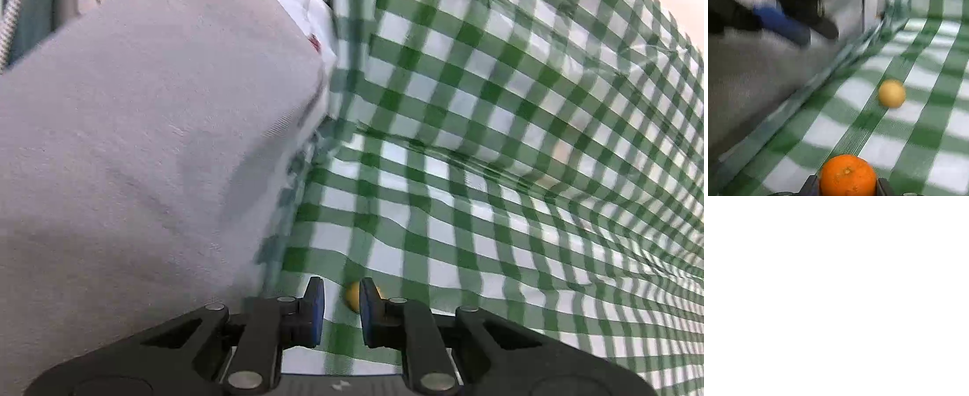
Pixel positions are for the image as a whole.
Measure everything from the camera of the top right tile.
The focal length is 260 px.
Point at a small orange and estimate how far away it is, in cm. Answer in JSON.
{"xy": [847, 183], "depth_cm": 12.7}
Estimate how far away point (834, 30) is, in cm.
16.4
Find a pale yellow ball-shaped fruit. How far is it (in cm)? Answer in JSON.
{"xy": [892, 94], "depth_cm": 25.3}
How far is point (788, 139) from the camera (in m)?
0.231
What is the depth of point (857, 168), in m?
0.133
